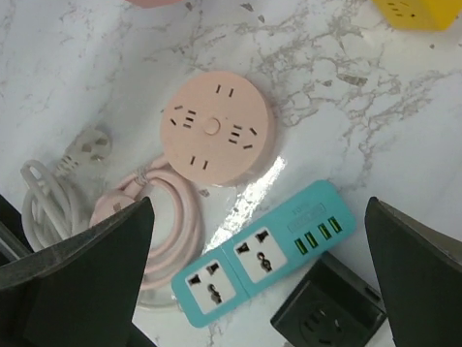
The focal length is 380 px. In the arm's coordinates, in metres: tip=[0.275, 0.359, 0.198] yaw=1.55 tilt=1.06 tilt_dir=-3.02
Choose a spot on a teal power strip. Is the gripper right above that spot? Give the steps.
Teal power strip: pixel (315, 219)
Spot straight below the gripper: (307, 217)
Gap right in the image ≈ 0.006 m
Gap up in the image ≈ -0.002 m
Image right, in the arm's axes = (cos(yaw), sin(yaw)) = (cos(1.55), sin(1.55)) = (0.021, 1.000)
Image up, in the arm's axes = (-sin(yaw), cos(yaw)) = (-1.000, 0.021)
Move = gap right * image right + gap up * image up = 0.006 * (0.021, 1.000) + (-0.002) * (-1.000, 0.021) = (0.002, 0.006) m
Goal = tip + move = (0.275, 0.359) + (0.002, 0.006) = (0.277, 0.365) m
Length of the move = sqrt(0.002^2 + 0.006^2) = 0.006 m
Lined up (within 0.02 m)? 0.006 < 0.02, so yes
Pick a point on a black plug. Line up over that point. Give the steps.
Black plug: pixel (332, 315)
Spot straight below the gripper: (307, 217)
Gap right in the image ≈ 0.019 m
Gap up in the image ≈ -0.066 m
Image right, in the arm's axes = (cos(yaw), sin(yaw)) = (cos(1.55), sin(1.55)) = (0.021, 1.000)
Image up, in the arm's axes = (-sin(yaw), cos(yaw)) = (-1.000, 0.021)
Move = gap right * image right + gap up * image up = 0.019 * (0.021, 1.000) + (-0.066) * (-1.000, 0.021) = (0.066, 0.018) m
Goal = tip + move = (0.275, 0.359) + (0.066, 0.018) = (0.341, 0.377) m
Length of the move = sqrt(0.066^2 + 0.018^2) = 0.068 m
Already lined up (within 0.02 m)? 0.068 >= 0.02, so no
